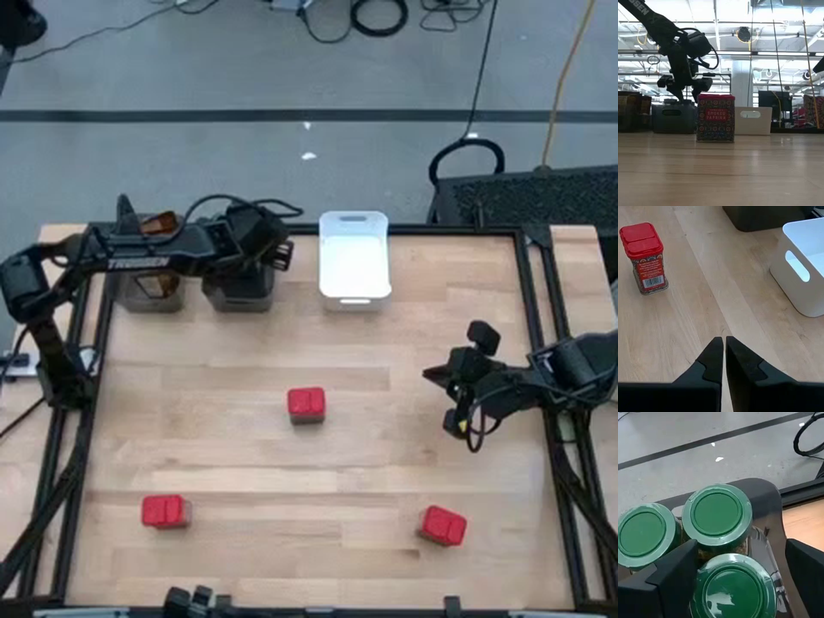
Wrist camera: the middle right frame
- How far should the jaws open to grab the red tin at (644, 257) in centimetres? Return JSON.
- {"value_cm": 4.1}
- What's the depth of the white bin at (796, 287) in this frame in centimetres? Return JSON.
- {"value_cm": 28.4}
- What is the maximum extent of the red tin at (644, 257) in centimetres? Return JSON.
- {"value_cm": 10.0}
